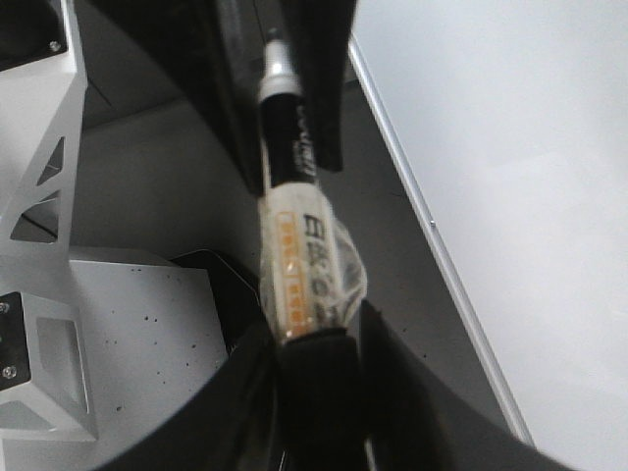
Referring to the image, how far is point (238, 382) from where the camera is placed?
0.274ft

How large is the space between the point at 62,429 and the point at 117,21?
0.501 m

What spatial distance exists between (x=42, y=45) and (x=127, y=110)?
0.958 meters

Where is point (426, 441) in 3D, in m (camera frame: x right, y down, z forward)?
(0.016, 0.029, 0.066)

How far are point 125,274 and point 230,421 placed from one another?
694mm

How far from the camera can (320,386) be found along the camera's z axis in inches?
3.72

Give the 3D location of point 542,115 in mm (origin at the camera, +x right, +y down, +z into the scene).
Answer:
(165, -78, 349)

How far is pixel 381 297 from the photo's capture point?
3.702 feet

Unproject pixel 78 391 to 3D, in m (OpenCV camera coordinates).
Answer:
(-0.258, 0.185, 0.542)

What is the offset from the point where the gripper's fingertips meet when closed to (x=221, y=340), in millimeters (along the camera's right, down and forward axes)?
(-173, 187, 800)

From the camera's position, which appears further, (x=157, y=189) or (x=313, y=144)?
(x=157, y=189)

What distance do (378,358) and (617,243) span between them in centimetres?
28.6

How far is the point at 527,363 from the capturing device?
0.381 metres

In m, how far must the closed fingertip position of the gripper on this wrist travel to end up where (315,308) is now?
0.019

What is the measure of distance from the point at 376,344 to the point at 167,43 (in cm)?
8.1

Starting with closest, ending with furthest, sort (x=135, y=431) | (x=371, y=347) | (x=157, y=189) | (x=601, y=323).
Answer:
(x=371, y=347), (x=601, y=323), (x=135, y=431), (x=157, y=189)

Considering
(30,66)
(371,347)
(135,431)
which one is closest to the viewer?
(371,347)

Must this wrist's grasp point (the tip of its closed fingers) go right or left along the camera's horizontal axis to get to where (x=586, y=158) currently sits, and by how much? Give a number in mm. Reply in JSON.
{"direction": "right", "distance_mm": 179}

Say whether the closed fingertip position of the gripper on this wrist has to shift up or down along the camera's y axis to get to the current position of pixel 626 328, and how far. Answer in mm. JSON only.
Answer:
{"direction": "down", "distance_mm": 35}

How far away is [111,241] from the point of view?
48.37 inches

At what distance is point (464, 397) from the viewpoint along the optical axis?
1.043 m

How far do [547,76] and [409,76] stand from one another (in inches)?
5.67

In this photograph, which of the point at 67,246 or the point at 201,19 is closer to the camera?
the point at 201,19

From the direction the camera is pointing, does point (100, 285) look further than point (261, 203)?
Yes

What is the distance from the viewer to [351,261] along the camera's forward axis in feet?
0.389

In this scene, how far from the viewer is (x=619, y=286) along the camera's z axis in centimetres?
31.4

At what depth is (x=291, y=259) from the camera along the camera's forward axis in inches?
4.30
